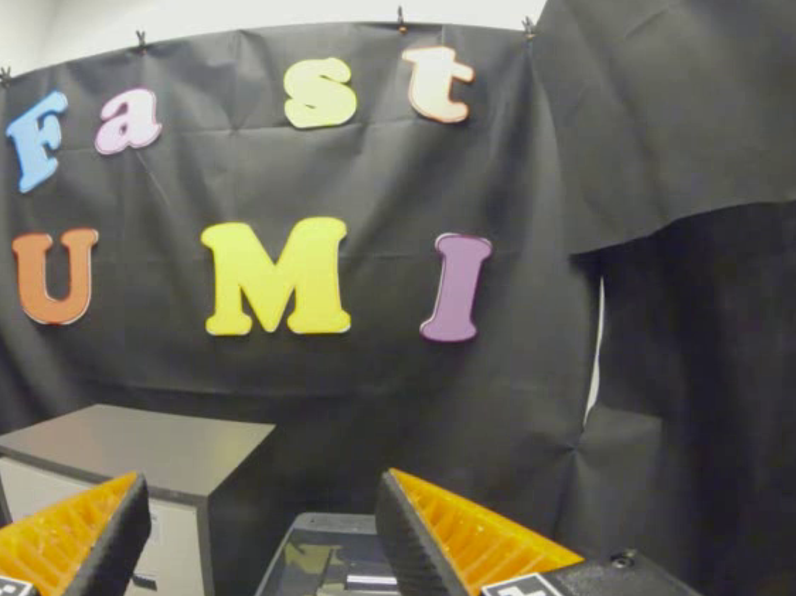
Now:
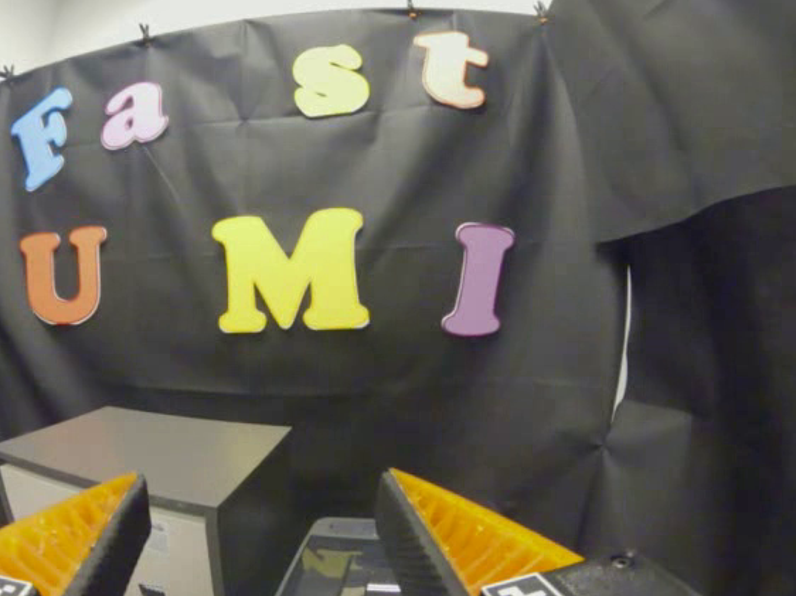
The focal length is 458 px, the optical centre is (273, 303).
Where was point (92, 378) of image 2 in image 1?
[81, 377]
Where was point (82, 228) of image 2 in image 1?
[74, 230]
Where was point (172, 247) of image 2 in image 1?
[162, 250]
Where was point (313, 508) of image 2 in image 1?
[296, 503]
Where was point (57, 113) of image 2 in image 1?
[52, 117]
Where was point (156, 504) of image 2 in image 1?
[153, 500]
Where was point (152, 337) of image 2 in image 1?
[140, 338]
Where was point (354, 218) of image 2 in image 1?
[339, 227]
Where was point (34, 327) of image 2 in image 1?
[25, 326]
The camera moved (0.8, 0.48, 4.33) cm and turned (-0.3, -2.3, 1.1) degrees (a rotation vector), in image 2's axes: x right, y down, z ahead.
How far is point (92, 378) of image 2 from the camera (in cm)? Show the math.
In image 1: (81, 377)
Lens distortion: too large to triangulate
Estimated depth: about 121.0 cm
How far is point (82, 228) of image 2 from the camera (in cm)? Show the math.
In image 1: (74, 230)
Lens distortion: too large to triangulate
Estimated depth: about 117.3 cm
